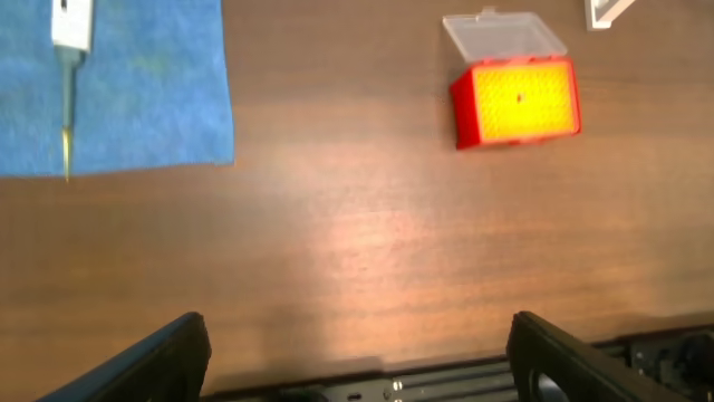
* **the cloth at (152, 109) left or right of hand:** Left.
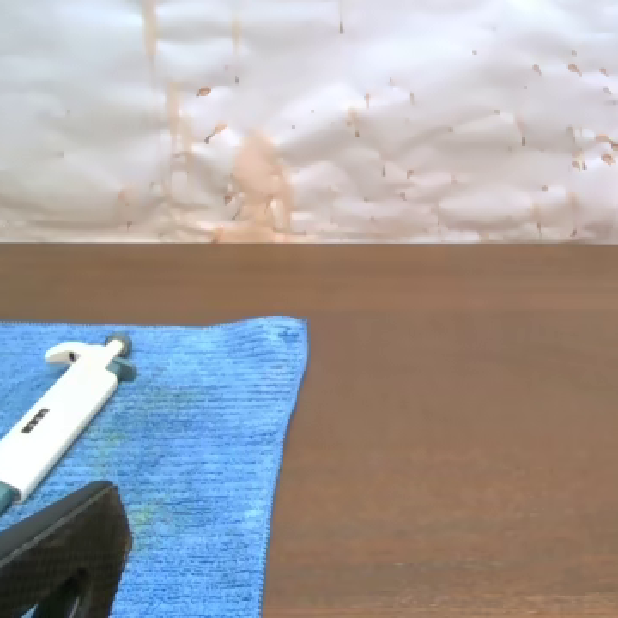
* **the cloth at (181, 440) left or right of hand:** Left.
